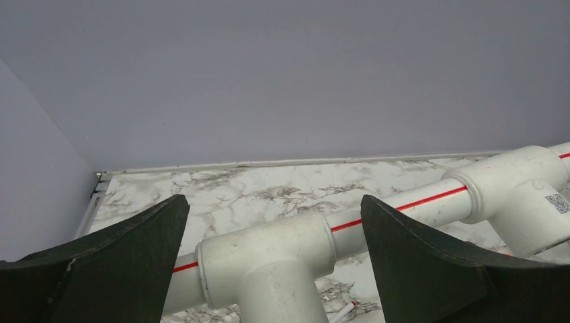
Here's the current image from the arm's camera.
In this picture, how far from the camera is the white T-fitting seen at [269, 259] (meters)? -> 0.134 meters
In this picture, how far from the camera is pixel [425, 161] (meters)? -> 0.698 meters
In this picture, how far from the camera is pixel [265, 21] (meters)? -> 0.454 meters
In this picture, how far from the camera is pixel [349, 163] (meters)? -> 0.695 meters
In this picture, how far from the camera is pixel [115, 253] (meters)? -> 0.084 meters
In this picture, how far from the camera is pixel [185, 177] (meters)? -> 0.673 meters
